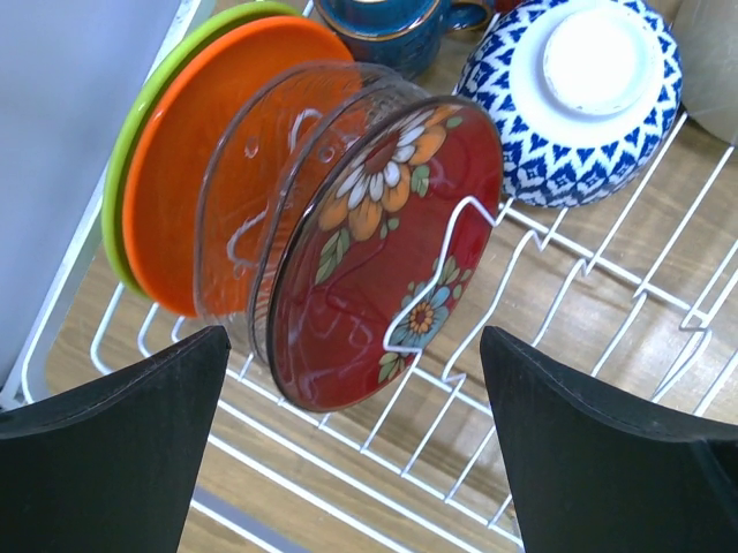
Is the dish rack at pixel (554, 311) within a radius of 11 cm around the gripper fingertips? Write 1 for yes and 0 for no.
0
